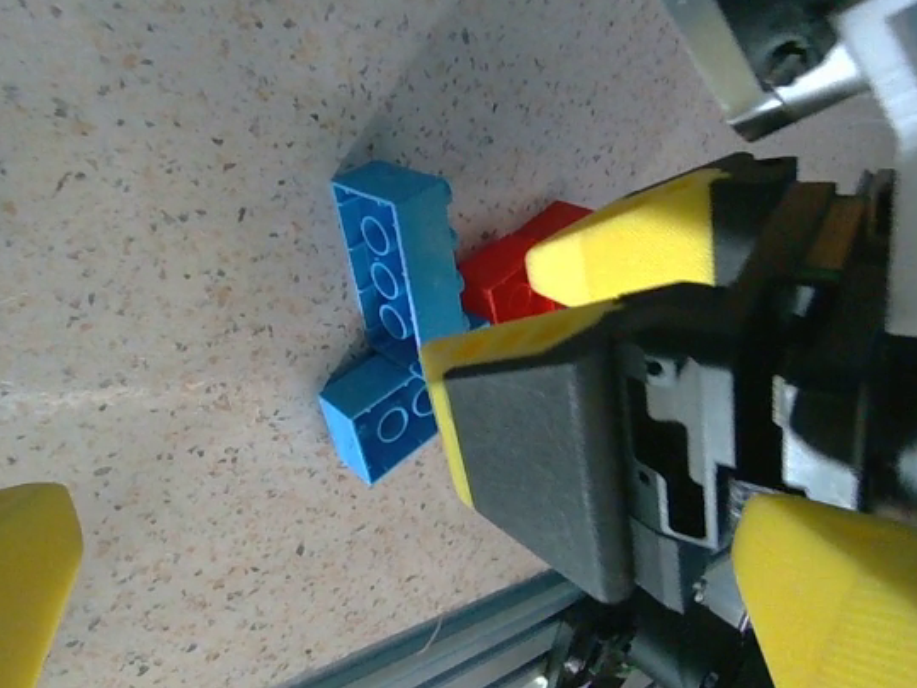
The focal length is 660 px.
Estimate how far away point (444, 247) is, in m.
0.200
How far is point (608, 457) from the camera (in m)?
0.119
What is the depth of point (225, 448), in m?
0.210
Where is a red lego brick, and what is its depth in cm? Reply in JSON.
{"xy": [499, 295], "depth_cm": 23.7}
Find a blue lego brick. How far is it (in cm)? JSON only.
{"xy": [378, 411], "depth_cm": 21.7}
